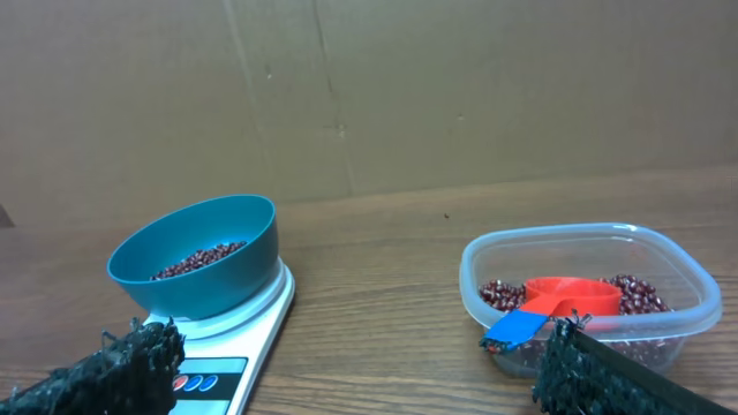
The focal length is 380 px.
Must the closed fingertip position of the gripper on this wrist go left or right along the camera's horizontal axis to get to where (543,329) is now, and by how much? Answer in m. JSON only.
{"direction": "right", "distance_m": 0.112}

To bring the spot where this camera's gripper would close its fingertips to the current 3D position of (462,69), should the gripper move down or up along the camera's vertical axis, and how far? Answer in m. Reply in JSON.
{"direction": "up", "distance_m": 0.231}

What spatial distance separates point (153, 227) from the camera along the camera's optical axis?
0.423 metres

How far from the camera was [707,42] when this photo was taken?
46.9 cm

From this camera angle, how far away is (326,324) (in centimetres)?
37.5

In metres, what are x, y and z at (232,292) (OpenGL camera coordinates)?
(-0.123, -0.079, -0.343)

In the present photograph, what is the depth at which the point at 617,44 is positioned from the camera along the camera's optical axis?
1.602 ft

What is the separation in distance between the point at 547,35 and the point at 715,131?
10.64 inches

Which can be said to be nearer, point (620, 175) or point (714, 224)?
point (714, 224)

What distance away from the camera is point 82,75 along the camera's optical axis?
0.648 metres

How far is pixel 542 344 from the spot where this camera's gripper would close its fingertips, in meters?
0.209

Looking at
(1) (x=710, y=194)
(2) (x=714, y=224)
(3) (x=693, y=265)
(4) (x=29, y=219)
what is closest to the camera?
(3) (x=693, y=265)

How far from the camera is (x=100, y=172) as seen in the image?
73.2 cm

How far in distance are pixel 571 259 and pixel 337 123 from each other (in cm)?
40.2

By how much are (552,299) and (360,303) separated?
0.648 ft

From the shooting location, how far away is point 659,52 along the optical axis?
48.3 cm

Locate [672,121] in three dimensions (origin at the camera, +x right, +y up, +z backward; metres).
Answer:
(0.426, 0.117, -0.515)

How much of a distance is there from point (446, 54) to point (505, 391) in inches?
17.17

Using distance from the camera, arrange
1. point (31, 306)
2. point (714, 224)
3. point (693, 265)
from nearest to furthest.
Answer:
point (693, 265) → point (714, 224) → point (31, 306)

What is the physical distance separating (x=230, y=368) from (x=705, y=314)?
1.116 ft

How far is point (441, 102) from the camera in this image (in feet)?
1.841

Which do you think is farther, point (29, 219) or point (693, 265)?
point (29, 219)

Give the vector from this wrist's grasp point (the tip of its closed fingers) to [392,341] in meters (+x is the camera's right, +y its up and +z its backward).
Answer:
(0.024, -0.089, -0.244)

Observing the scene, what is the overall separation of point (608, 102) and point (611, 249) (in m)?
0.306

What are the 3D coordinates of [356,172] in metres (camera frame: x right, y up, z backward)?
(-0.015, 0.057, -0.635)

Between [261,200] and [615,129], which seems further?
[615,129]

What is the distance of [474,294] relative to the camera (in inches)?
10.55
